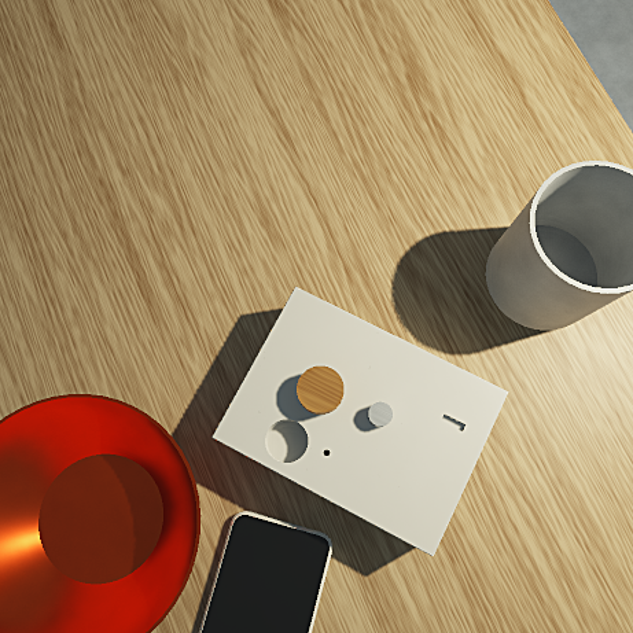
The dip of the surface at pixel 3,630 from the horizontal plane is 58°.
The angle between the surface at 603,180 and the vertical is 0°.
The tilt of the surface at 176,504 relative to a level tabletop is 49°.
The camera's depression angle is 74°.
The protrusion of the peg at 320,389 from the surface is 1.3 centimeters.
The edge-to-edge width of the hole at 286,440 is 2.8 centimeters.
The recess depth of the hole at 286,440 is 1.4 centimeters.
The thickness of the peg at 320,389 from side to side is 3.0 centimeters.
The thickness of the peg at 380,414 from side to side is 1.5 centimeters.
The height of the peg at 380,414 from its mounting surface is 0.9 centimeters.
